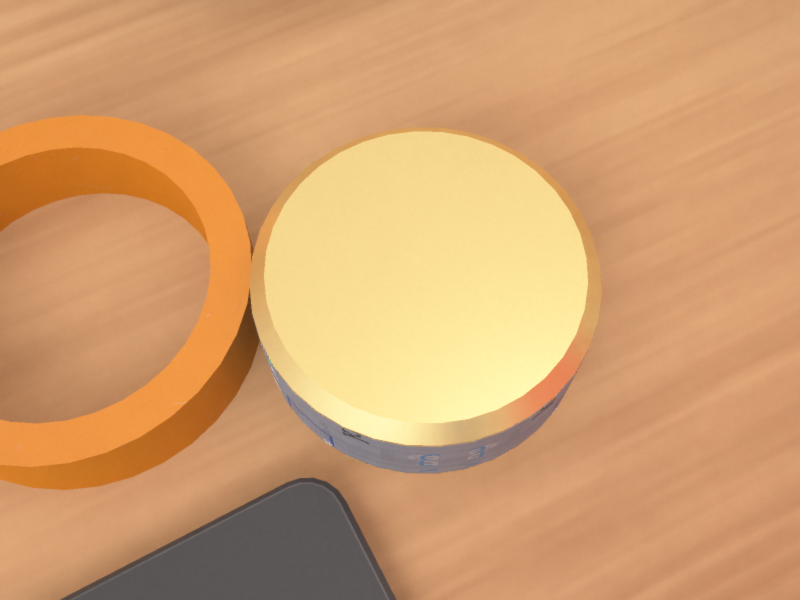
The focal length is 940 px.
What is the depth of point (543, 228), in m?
0.228
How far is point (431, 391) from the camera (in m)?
0.211
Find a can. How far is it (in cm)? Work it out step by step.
Location: (424, 298)
Opposite edges: (340, 451), (500, 143)
Apparent size = √((500 - 340)² + (451 - 143)²) = 347 px
Real size ≈ 8.7 cm
Depth = focal length × real size / apparent size = 940 × 8.7 / 347 = 23.6 cm
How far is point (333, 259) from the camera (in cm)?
22.4
